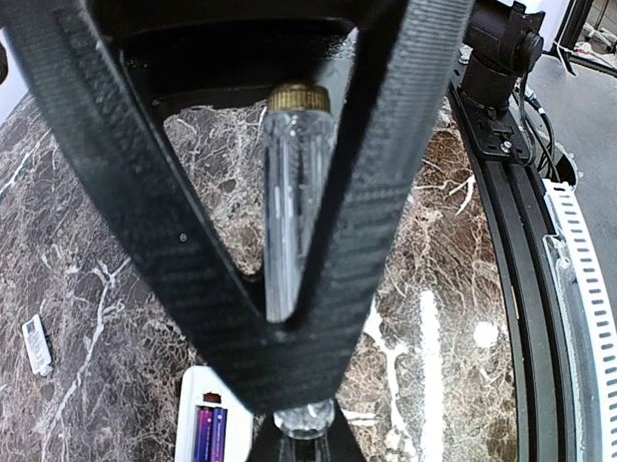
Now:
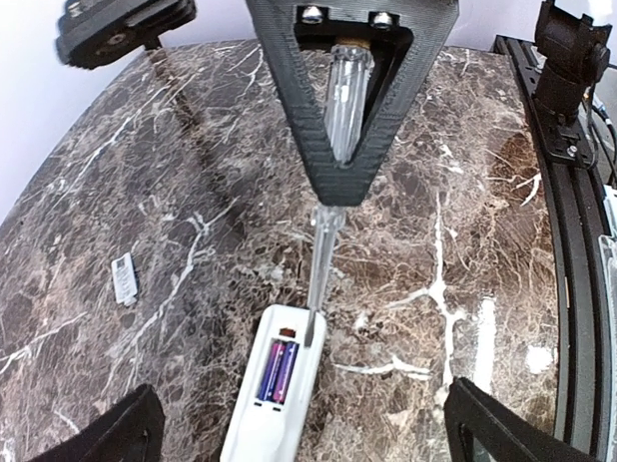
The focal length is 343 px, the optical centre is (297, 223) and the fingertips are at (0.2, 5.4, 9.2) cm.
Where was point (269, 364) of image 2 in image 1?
[198, 433]
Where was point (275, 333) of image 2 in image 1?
[199, 400]
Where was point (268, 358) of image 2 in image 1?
[196, 427]
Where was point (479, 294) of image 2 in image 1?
[420, 322]
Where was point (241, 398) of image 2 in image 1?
out of view
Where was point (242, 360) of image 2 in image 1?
[171, 427]
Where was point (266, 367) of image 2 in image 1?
[196, 436]
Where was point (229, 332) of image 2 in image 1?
[152, 398]
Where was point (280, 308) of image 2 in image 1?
[199, 370]
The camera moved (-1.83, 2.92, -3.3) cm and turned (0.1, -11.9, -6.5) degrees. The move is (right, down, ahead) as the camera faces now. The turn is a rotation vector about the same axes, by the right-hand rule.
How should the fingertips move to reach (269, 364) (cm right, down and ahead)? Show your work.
Same point in image 1: (198, 433)
Lens distortion: too large to triangulate
Depth ≈ 22.6 cm
Right of the camera ≈ -2.0 cm
Down from the camera ≈ 9.9 cm
From the fingertips = (right, down, depth) − fingertips = (-2.0, 9.9, 22.6) − (0.2, 5.4, 9.2) = (-2.2, 4.5, 13.4) cm
Between the fingers? no
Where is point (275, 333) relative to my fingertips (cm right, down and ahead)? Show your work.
Same point in image 1: (199, 400)
Lens distortion: too large to triangulate
Depth ≈ 23.7 cm
Right of the camera ≈ -1.6 cm
Down from the camera ≈ 7.9 cm
From the fingertips = (right, down, depth) − fingertips = (-1.6, 7.9, 23.7) − (0.2, 5.4, 9.2) = (-1.8, 2.5, 14.5) cm
Between the fingers? no
